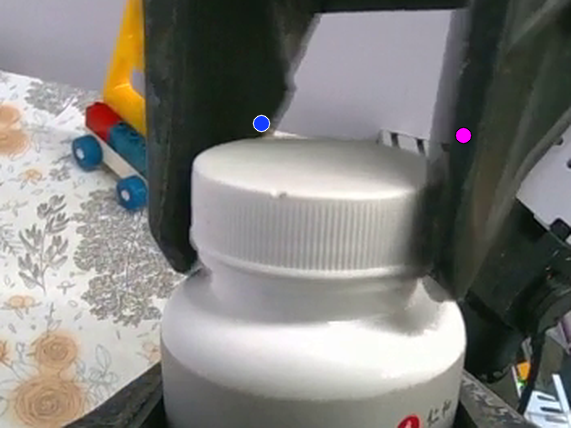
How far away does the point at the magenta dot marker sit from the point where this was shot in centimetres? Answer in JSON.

{"result_cm": 9.3}

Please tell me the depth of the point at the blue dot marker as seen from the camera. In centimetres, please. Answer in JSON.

{"result_cm": 14.0}

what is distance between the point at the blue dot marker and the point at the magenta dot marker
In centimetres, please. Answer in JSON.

{"result_cm": 5.6}

